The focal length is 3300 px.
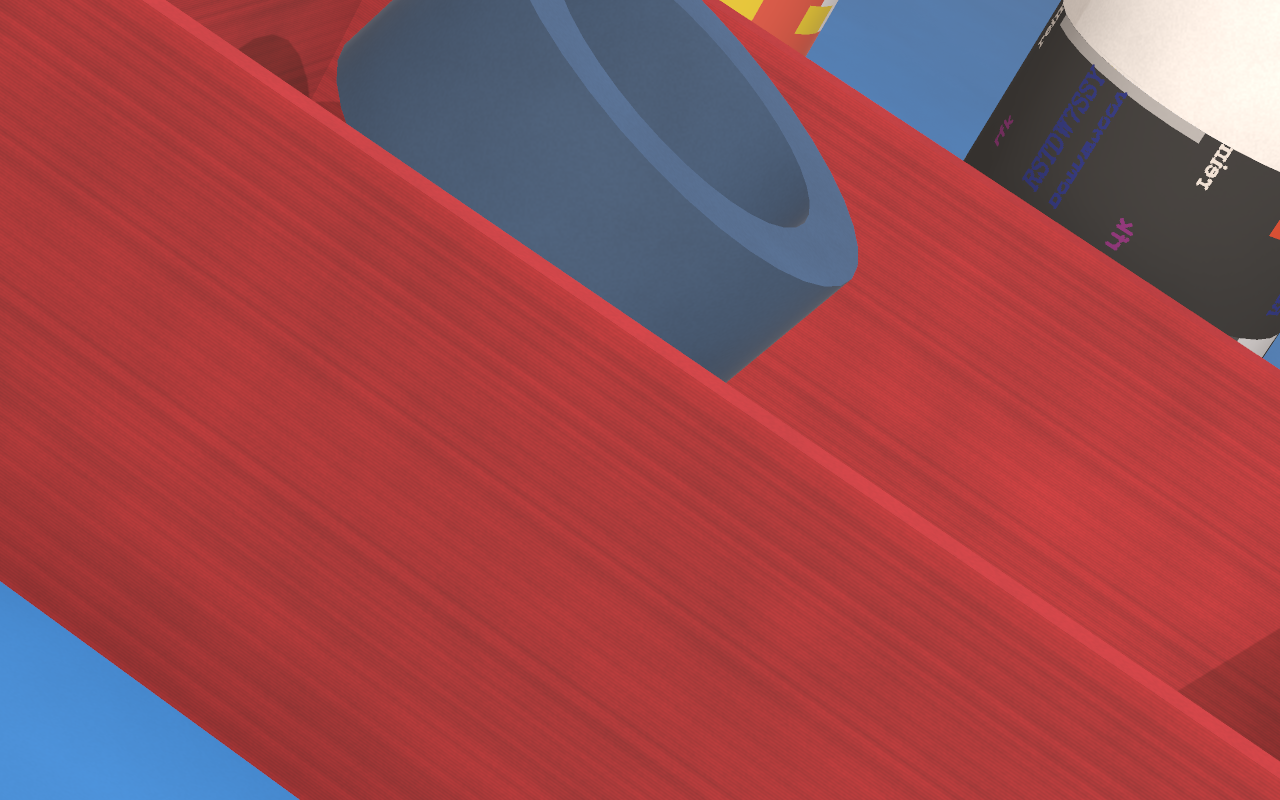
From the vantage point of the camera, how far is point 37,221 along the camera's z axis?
0.628 m

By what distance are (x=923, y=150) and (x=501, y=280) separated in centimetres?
19.5

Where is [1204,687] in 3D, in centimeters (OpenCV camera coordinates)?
(13.2, 6.7, 77.2)

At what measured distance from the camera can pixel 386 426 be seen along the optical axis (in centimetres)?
61.2

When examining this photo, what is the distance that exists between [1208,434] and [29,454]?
0.902 feet

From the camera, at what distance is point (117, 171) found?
62.0 centimetres

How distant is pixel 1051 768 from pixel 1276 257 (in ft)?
0.748

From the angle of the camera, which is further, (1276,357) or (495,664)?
(1276,357)

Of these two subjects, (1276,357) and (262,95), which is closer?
(262,95)

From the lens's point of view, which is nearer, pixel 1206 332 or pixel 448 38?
pixel 448 38

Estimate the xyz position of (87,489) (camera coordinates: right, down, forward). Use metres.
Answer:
(-0.107, 0.017, 0.639)

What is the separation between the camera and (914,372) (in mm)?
779

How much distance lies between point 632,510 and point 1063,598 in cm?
21.0

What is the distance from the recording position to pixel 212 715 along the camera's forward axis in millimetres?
641

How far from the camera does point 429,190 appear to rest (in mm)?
600

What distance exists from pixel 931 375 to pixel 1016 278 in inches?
1.26

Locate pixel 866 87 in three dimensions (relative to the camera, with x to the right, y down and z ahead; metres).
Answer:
(0.082, -0.114, 1.198)

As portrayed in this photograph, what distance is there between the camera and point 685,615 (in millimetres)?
599

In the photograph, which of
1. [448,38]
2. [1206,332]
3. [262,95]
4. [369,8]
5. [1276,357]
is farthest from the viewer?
[1276,357]

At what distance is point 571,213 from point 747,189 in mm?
83

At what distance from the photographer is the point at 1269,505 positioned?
2.481 ft

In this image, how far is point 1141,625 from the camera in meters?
0.774

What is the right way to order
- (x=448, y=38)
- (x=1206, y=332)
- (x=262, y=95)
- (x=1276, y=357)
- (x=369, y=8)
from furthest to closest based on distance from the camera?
(x=1276, y=357)
(x=369, y=8)
(x=1206, y=332)
(x=448, y=38)
(x=262, y=95)
